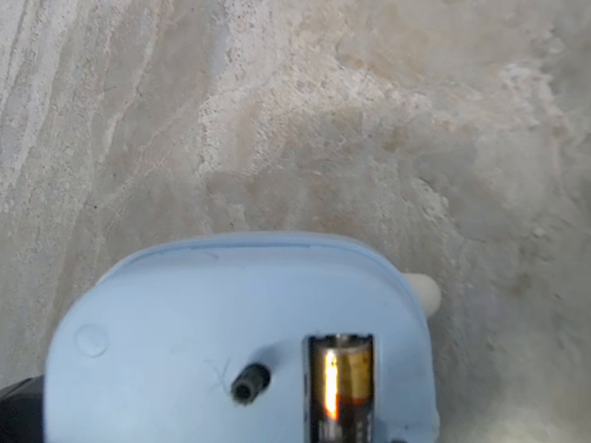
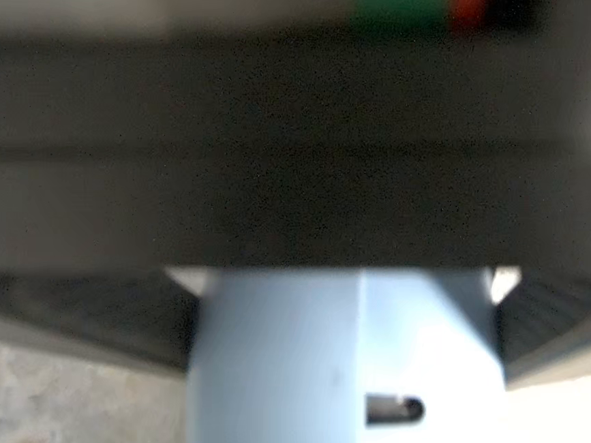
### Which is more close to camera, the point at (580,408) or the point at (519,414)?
The point at (519,414) is in front.

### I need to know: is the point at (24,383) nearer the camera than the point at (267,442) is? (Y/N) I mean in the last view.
N

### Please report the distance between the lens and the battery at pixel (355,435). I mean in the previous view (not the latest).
Around 10.9 cm.

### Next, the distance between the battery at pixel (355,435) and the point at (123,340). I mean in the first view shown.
5.7 cm

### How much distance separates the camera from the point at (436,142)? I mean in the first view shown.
13.6 cm.

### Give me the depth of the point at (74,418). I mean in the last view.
It's 12.0 cm away.

